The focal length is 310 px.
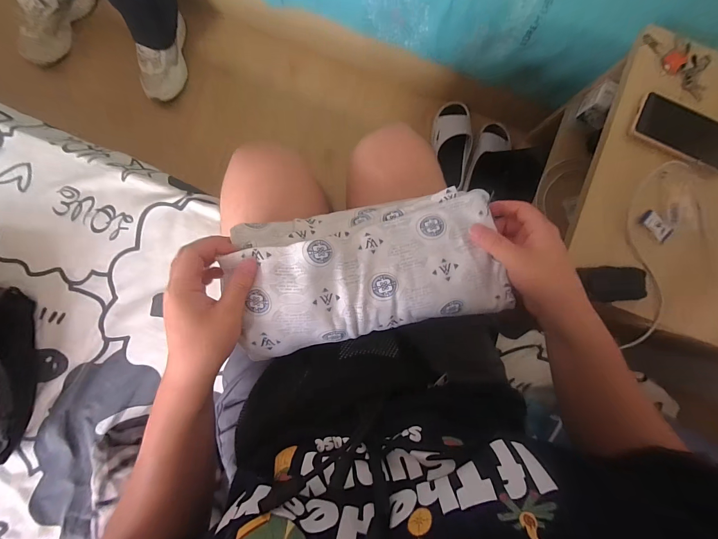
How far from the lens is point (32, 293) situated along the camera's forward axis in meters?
0.543

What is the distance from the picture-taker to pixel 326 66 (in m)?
0.963

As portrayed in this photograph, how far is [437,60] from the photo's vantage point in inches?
31.71

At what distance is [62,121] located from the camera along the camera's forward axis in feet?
2.895

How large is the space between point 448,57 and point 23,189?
93.9 cm

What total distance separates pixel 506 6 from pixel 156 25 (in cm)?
84.9

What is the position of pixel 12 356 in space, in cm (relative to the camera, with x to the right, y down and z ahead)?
(-56.9, 14.3, 50.6)

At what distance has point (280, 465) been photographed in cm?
27.0

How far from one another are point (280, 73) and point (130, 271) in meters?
0.764

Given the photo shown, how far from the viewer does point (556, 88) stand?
0.742 meters

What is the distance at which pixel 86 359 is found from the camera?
546 mm

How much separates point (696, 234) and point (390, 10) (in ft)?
2.451

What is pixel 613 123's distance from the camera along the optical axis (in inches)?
19.52

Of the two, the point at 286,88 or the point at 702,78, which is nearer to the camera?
the point at 702,78

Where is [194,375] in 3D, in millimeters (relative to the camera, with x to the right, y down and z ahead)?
(-143, 93, 270)

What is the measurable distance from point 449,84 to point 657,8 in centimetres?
42.4

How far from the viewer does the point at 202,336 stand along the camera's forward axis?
0.264 meters

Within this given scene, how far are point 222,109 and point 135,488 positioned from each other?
38.70 inches

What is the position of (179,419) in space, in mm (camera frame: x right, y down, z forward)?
(-158, 132, 272)

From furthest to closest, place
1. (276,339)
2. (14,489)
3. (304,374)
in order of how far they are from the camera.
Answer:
1. (14,489)
2. (304,374)
3. (276,339)

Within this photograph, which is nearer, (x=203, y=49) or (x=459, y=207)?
(x=459, y=207)

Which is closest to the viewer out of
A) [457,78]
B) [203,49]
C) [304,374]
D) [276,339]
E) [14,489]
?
[276,339]

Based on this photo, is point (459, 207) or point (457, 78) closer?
point (459, 207)
